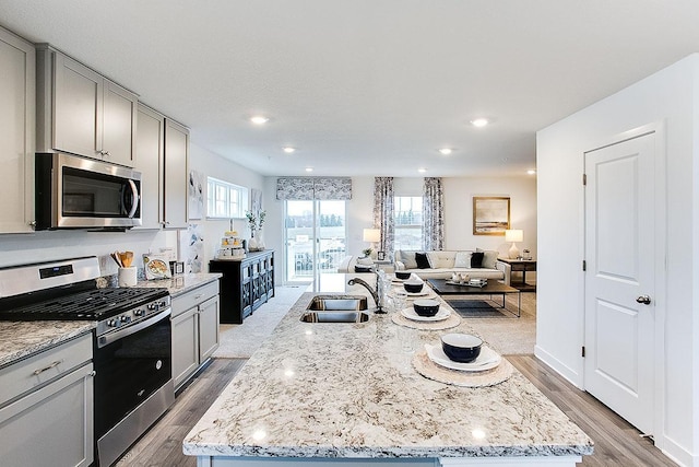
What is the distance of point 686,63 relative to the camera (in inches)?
83.7

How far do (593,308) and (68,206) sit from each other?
3.81m

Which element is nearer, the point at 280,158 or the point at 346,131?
the point at 346,131

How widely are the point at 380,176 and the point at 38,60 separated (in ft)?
20.7

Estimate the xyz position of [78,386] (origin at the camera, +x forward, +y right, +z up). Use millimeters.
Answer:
(1806, -1362, -767)

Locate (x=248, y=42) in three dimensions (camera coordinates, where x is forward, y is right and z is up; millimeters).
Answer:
(1937, -544, 1029)

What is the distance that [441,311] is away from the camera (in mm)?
2012

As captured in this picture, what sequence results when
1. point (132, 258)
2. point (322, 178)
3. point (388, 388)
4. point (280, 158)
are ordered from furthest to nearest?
point (322, 178), point (280, 158), point (132, 258), point (388, 388)

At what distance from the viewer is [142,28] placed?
181 cm

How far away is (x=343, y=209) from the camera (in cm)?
799

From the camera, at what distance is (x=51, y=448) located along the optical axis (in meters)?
1.66

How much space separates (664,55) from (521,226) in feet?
20.9

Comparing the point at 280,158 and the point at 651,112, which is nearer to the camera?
the point at 651,112

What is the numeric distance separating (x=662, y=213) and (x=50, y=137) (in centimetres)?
367

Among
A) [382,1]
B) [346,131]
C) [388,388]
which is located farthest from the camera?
[346,131]

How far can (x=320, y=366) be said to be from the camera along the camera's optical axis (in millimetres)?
1280

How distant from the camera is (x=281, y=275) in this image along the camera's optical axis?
26.0 ft

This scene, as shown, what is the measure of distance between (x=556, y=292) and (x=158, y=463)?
3.52m

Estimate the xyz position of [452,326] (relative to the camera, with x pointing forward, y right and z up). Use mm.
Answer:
(1758, 504, -454)

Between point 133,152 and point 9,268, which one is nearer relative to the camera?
point 9,268

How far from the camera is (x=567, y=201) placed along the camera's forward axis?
3326 millimetres

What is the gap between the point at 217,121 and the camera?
3.50 meters

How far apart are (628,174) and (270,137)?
3.37 meters
